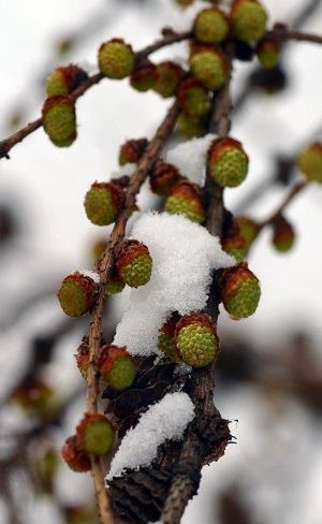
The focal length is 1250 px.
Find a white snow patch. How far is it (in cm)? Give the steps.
Pixel: (169, 277)
Endpoints: (133, 353), (194, 223)
Size in the image = sqrt((194 - 133)^2 + (353 - 223)^2) = 144 px
Actual size ≈ 1.6 cm
Distance from the camera = focal length * actual size / size in the image = 1250 * 1.6 / 144 = 13.9 cm
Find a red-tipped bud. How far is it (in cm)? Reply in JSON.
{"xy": [134, 263], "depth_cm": 13.3}
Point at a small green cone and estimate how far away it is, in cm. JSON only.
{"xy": [240, 292], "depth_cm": 13.7}
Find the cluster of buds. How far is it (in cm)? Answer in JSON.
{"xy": [88, 441], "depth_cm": 11.7}
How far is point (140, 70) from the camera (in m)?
0.16
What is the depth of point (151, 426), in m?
0.13
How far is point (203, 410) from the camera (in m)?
0.12
